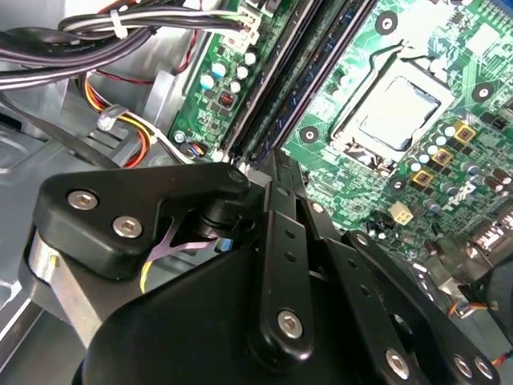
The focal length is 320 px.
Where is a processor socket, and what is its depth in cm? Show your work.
Pixel: (401, 99)
Opposite edges: (365, 164), (424, 58)
Span in the image = √((424 - 365)² + (164 - 58)²) = 121 px
Actual span ≈ 7.2 cm
Depth = focal length · actual span / span in the image = 320 · 7.2 / 121 = 19.0 cm
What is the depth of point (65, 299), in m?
0.073
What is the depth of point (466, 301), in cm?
22.6
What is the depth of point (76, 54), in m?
0.129
